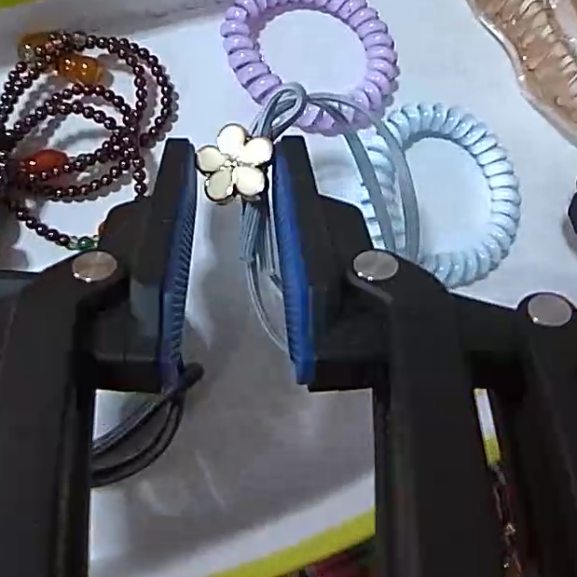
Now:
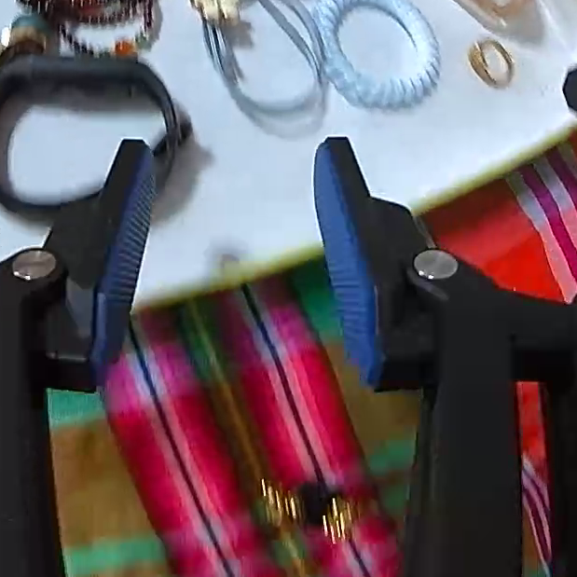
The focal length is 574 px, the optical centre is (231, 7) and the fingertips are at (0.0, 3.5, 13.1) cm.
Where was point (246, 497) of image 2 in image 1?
out of view
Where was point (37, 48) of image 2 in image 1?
out of view
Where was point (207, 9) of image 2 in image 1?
[217, 183]
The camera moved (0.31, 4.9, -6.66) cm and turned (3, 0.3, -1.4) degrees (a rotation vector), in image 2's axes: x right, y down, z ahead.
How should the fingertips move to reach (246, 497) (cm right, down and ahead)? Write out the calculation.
In image 1: out of view, so can't triangulate
Depth by eye ≈ 12.0 cm
Right of the camera ≈ 0.4 cm
Down from the camera ≈ 14.1 cm
Offset = (right, down, depth) - fingertips = (0.4, 14.1, 12.0) - (0.0, 3.5, 13.1) = (0.4, 10.6, -1.1) cm
Between the fingers? no
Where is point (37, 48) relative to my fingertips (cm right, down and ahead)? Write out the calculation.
In image 1: out of view, so can't triangulate
Depth by eye ≈ 17.6 cm
Right of the camera ≈ -6.2 cm
Down from the camera ≈ 1.3 cm
Offset = (right, down, depth) - fingertips = (-6.2, 1.3, 17.6) - (0.0, 3.5, 13.1) = (-6.2, -2.2, 4.5) cm
Between the fingers? no
